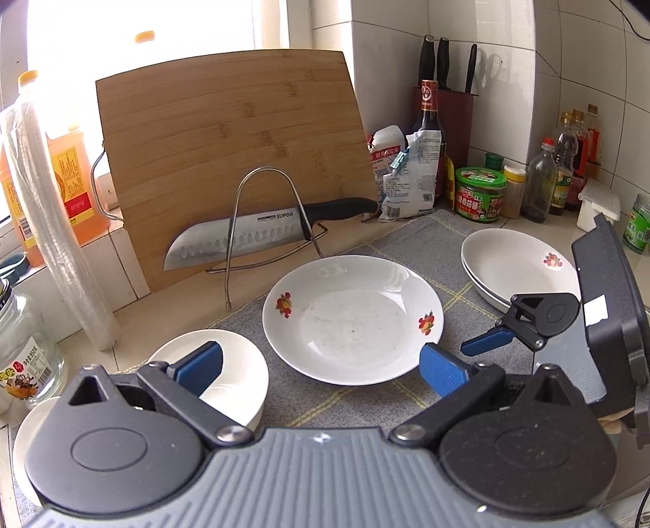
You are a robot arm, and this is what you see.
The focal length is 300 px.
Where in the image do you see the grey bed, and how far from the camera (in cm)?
Not in view

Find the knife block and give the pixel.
(x=447, y=118)

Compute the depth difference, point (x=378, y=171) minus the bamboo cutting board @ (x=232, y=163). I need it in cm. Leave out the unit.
19.2

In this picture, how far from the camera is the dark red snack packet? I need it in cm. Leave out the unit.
Not in view

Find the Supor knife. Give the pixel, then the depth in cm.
(x=252, y=236), 35.1 cm

